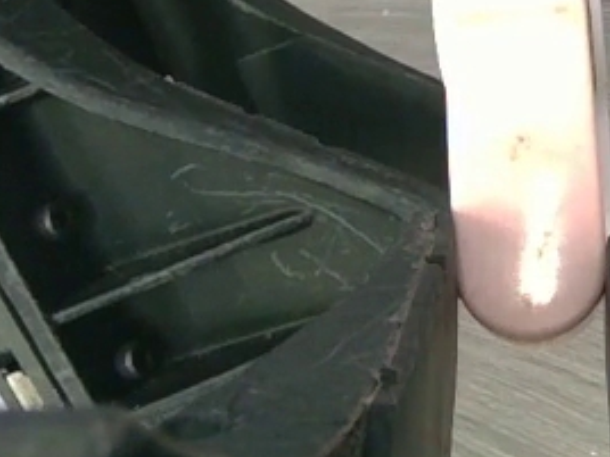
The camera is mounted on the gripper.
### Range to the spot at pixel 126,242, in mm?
195 mm

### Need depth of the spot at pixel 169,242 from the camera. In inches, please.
7.5 in

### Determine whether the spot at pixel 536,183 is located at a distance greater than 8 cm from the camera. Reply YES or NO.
YES

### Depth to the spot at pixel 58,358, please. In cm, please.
18.9 cm

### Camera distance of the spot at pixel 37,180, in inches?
7.6 in

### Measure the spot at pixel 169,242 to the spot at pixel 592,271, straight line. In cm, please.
8.4 cm

